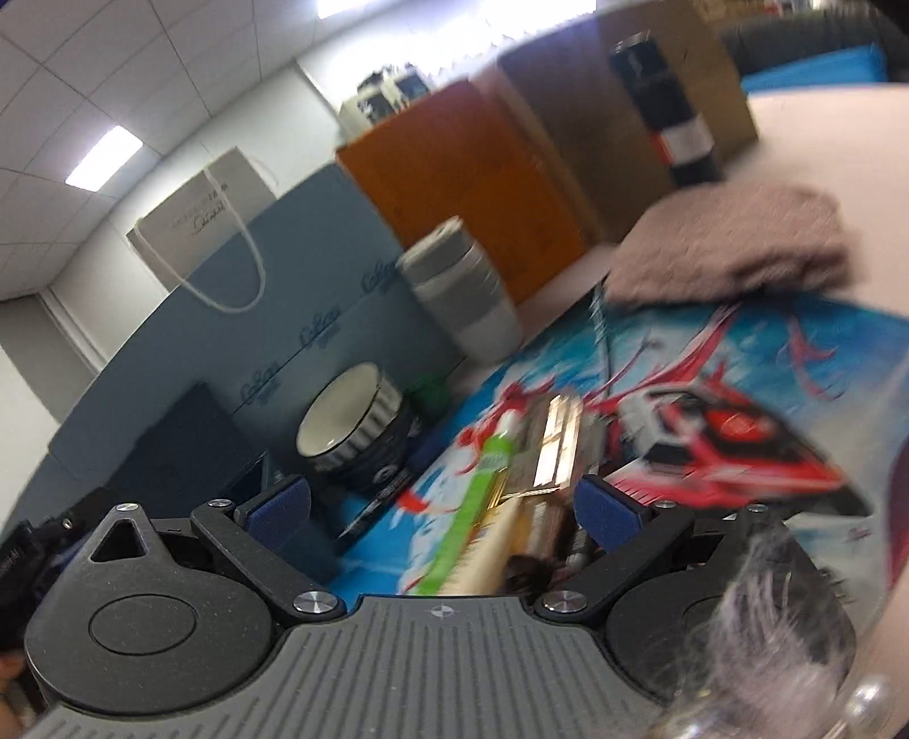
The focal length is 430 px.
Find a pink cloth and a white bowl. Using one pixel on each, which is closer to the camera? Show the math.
Pink cloth: at (711, 242), depth ≈ 28.0 cm
White bowl: at (361, 401), depth ≈ 37.1 cm
Comparison: 28.0 < 37.1
Closer: pink cloth
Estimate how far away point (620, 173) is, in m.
0.45
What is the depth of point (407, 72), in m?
3.06
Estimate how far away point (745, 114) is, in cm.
44.5
